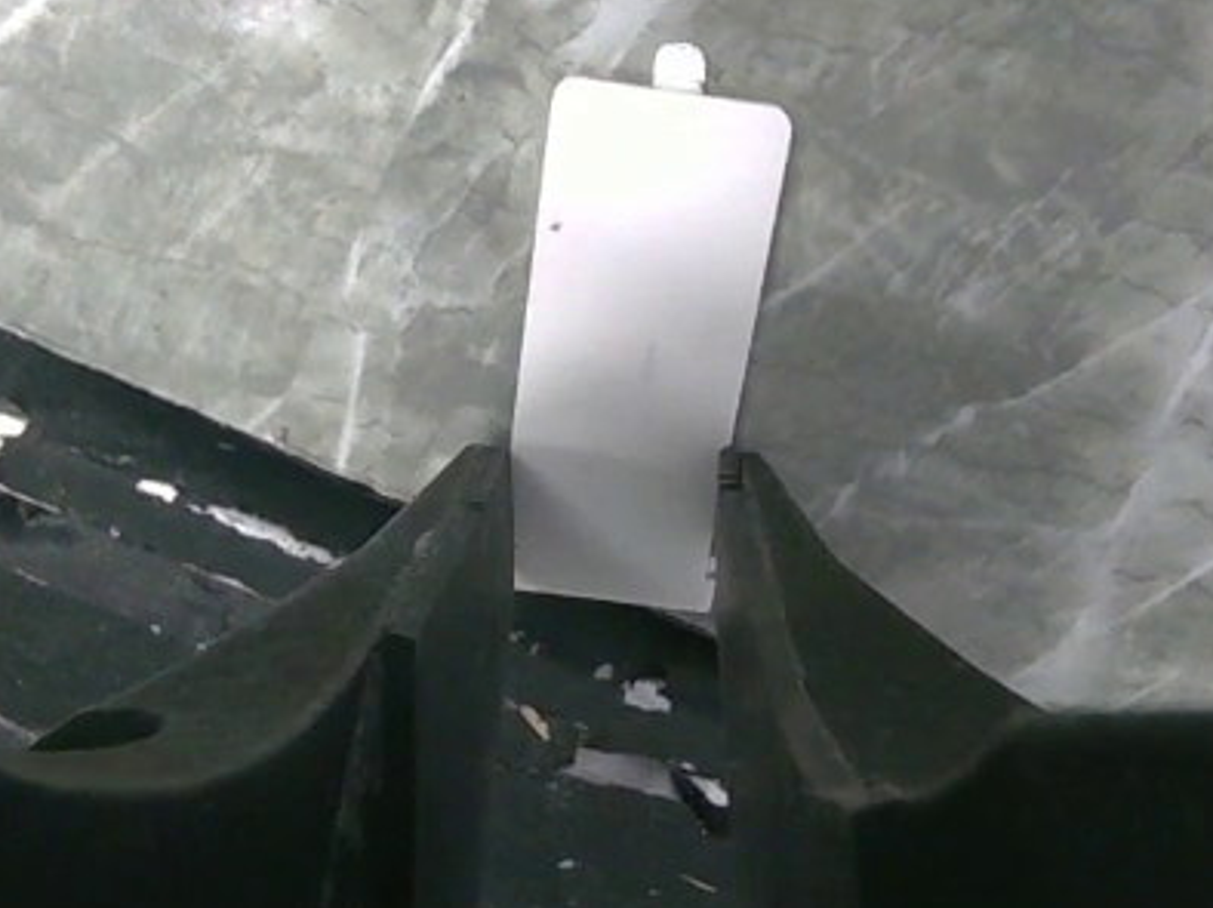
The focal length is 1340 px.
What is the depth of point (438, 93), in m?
0.134
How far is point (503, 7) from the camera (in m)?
0.130
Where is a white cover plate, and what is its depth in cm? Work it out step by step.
Location: (660, 186)
Edge pixels: (525, 329), (748, 361)
Size in pixels = √((748 − 525)² + (361 − 329)²) = 225 px
Real size ≈ 2.4 cm
Distance from the camera = focal length × real size / size in pixels = 1340 × 2.4 / 225 = 14.3 cm
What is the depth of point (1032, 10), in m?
0.129
